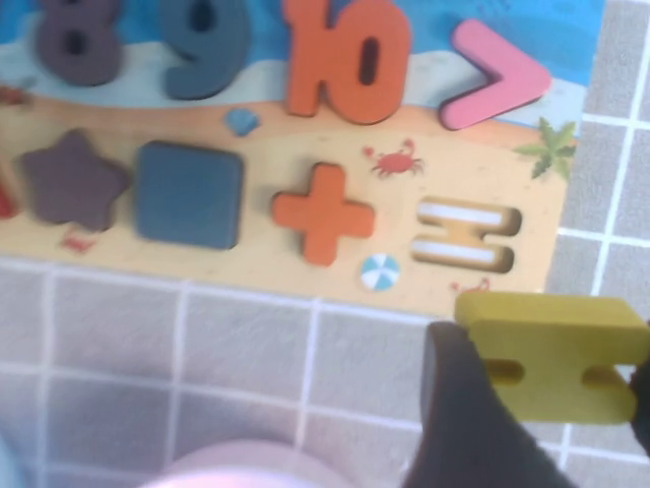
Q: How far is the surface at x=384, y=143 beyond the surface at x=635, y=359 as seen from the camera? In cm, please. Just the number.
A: 9.1
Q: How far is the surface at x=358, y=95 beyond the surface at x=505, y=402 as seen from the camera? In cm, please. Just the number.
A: 7.8
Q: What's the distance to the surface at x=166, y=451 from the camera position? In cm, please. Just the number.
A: 23.5
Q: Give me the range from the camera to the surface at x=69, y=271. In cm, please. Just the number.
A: 22.3
